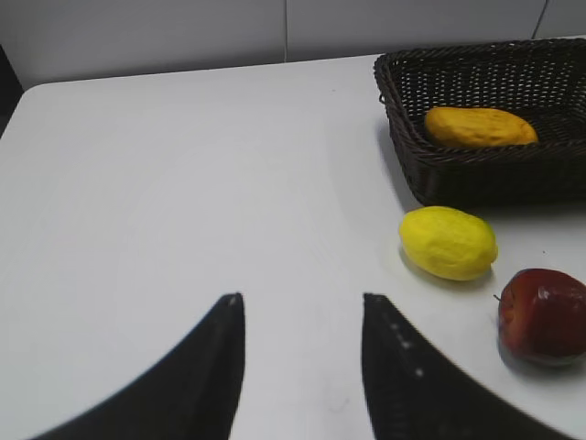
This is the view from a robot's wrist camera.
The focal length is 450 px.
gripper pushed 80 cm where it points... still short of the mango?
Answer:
No.
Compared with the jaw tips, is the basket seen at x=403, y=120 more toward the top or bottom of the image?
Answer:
Top.
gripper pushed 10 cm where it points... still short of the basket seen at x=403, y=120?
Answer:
Yes.
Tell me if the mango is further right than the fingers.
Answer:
Yes.
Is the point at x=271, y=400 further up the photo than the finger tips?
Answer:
No.
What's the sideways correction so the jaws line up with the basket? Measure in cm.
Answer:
9.6 cm right.
